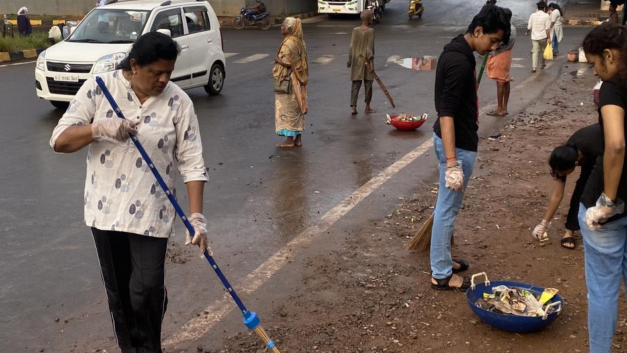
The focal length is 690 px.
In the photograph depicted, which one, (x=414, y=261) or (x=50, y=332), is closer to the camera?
(x=50, y=332)

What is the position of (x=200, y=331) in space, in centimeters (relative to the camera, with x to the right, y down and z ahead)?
(-68, 94, 417)

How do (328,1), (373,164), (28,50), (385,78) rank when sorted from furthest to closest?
1. (328,1)
2. (28,50)
3. (385,78)
4. (373,164)

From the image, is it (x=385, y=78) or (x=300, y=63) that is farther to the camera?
(x=385, y=78)

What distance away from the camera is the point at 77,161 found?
7.94 meters

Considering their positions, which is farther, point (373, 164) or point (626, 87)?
point (373, 164)

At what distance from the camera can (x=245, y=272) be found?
504cm

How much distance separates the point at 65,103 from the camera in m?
10.9

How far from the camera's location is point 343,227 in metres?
5.92

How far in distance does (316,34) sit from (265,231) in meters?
19.8

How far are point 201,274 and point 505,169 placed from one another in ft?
13.2

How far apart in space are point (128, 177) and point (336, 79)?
1127 cm

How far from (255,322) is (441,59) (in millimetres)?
2012

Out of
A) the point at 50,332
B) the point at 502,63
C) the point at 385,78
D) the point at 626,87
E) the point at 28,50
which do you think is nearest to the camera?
the point at 626,87

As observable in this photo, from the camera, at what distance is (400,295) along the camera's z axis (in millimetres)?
4607

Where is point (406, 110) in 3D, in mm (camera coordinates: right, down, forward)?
(1499, -1053, 10982)

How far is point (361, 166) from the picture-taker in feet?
25.7

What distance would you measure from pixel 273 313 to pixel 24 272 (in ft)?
6.53

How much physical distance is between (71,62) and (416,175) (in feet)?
19.5

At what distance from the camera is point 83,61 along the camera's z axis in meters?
10.4

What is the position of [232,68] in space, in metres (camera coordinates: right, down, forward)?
(-1.90, -2.52, 15.95)

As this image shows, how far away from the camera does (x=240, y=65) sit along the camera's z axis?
16.5m

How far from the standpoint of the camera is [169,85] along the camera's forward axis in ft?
10.7
